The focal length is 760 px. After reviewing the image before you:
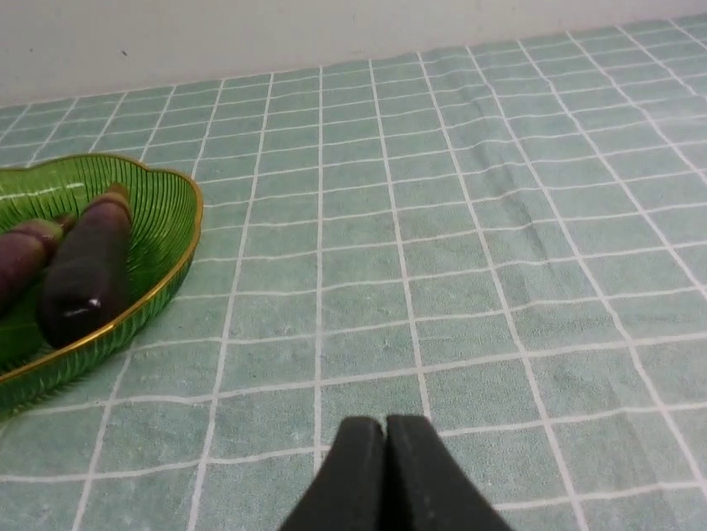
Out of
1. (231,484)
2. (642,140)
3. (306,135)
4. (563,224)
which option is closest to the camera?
(231,484)

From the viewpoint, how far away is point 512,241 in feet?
1.431

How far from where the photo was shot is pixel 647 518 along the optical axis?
271 millimetres

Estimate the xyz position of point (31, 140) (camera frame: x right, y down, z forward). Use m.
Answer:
(-0.282, -0.109, 0.672)

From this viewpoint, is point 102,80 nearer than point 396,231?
No

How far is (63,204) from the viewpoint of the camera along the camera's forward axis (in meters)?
0.508

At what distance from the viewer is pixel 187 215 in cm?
45.1

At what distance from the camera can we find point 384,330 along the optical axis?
0.380 m

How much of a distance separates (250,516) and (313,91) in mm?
470

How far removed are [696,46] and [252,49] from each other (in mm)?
406

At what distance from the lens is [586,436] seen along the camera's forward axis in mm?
306

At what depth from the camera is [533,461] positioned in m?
0.298

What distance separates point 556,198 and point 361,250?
12.8 cm

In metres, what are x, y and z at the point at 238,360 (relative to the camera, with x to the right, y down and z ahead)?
(-0.057, 0.047, 0.374)

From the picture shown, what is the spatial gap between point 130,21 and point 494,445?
586 millimetres

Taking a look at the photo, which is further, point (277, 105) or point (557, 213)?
point (277, 105)

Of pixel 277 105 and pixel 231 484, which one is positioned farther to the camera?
pixel 277 105

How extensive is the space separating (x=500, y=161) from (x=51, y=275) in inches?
11.74

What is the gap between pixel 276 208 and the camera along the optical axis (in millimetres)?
508

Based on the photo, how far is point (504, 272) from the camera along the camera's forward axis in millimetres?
409

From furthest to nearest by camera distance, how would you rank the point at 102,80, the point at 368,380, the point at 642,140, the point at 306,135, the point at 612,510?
the point at 102,80 → the point at 306,135 → the point at 642,140 → the point at 368,380 → the point at 612,510

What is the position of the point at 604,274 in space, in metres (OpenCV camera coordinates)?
(0.132, 0.005, 0.397)

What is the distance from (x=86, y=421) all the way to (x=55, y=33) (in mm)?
514
